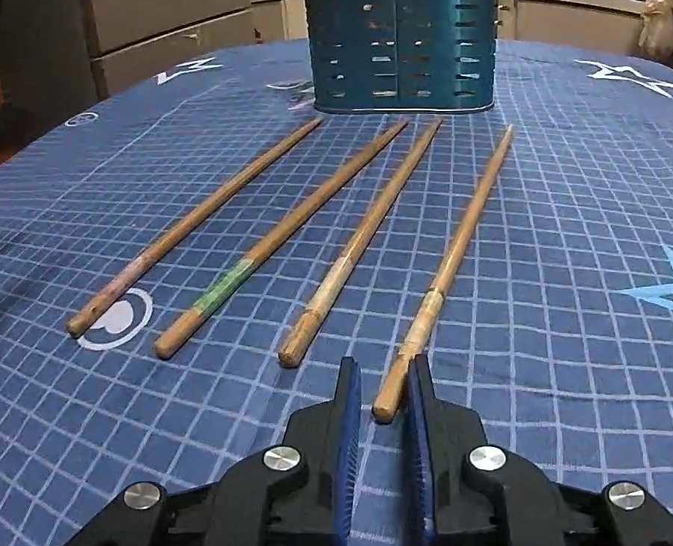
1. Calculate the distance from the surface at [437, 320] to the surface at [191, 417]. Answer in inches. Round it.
3 in
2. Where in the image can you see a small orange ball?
no small orange ball visible
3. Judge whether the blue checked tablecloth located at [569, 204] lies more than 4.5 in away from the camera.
yes
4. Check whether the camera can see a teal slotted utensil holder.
yes
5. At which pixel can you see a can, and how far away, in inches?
can not found
